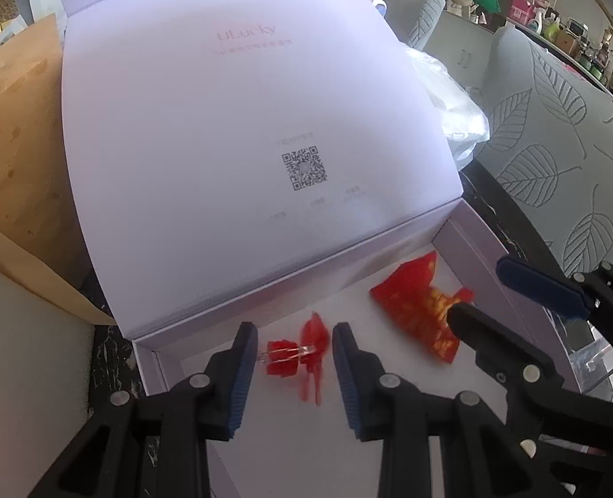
Range to the white box located at [473, 246]? No need to be exact. Say it as you would aloud.
=> seventeen centimetres
Range to the red snack packet located at [415, 308]? No need to be exact. Say it as you would aloud.
=> sixteen centimetres
Range to the surface at [243, 161]? No need to be exact. Say it as you would aloud.
=> twelve centimetres
Range to the surface at [84, 234]? No need to be exact. Say it as you would aloud.
=> nine centimetres
Range to the surface at [447, 364]? No need to be exact. Say it as you would aloud.
=> sixteen centimetres
Range to the surface at [314, 284]? No need to be exact. Say it as you would aloud.
=> fifteen centimetres
I need the actual distance from the red snack packet located at [415, 308] to the white box located at [473, 246], not the on-screen one. No need to be exact. Say it as you would aloud.
=> six centimetres
